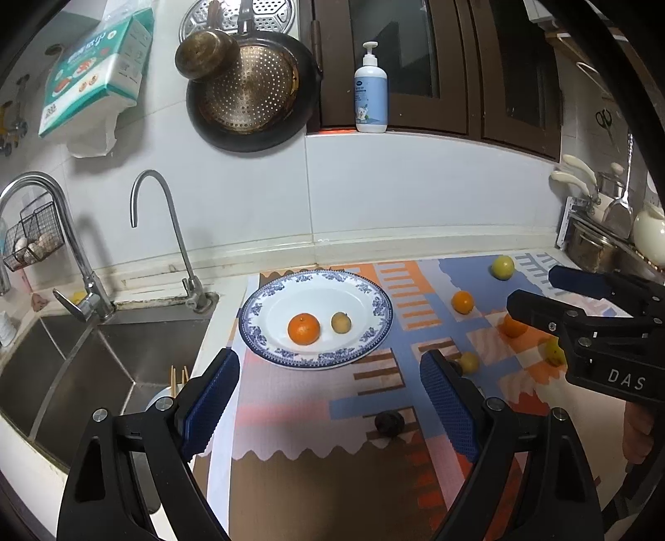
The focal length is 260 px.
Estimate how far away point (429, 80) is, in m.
0.390
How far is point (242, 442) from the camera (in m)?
0.204
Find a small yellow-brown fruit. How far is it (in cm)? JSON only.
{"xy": [341, 322], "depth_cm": 32.2}
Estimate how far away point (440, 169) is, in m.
0.430
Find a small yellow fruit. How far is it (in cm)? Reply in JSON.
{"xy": [469, 361], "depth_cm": 24.5}
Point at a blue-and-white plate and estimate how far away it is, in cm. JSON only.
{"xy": [375, 329], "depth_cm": 32.2}
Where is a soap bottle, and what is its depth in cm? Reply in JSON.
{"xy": [370, 95], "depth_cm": 35.3}
